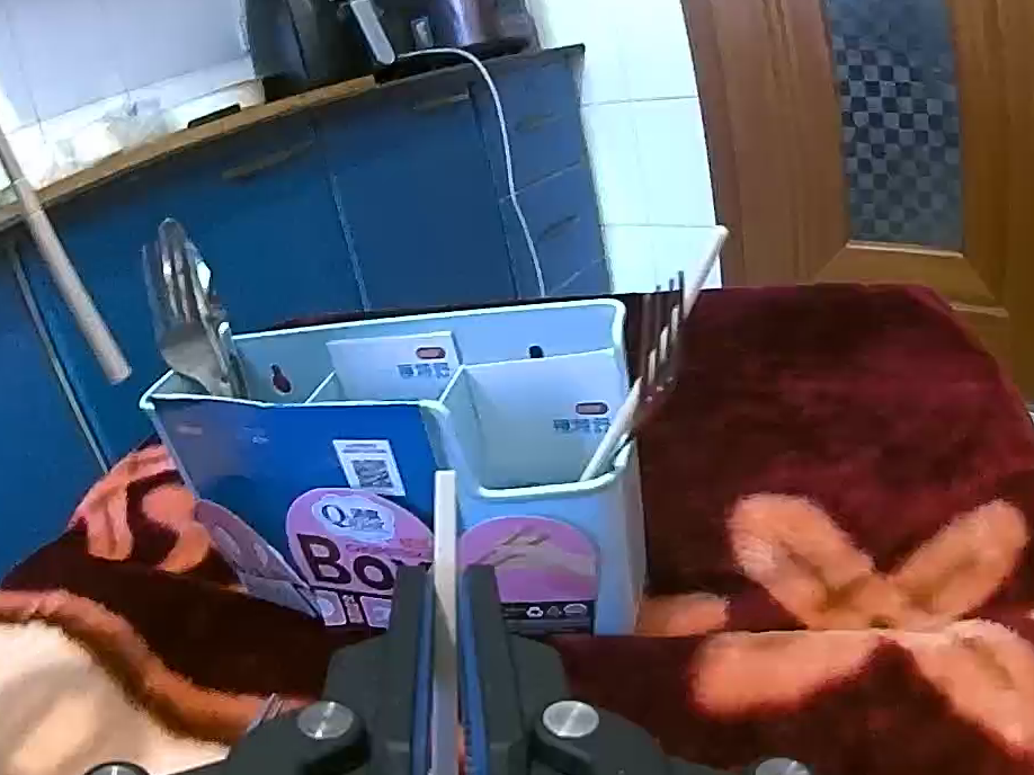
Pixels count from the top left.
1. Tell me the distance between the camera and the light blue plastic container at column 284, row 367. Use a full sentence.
Relative to the camera, the light blue plastic container at column 284, row 367 sits at a depth of 12.1 in.
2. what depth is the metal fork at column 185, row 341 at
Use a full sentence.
The metal fork at column 185, row 341 appears at a camera distance of 11.6 in.
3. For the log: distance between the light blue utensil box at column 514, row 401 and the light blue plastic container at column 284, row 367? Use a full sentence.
distance from the light blue utensil box at column 514, row 401 to the light blue plastic container at column 284, row 367 is roughly 4.2 in
